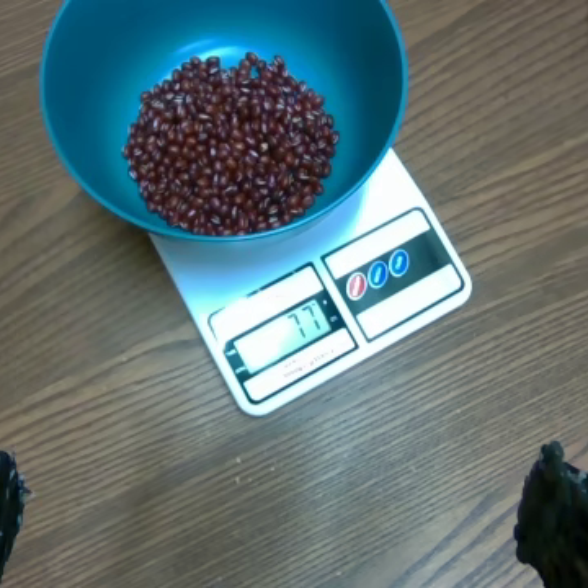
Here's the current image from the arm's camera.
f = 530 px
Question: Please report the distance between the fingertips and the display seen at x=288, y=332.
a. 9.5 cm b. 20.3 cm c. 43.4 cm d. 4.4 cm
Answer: b

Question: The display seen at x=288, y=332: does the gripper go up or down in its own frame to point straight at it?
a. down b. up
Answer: a

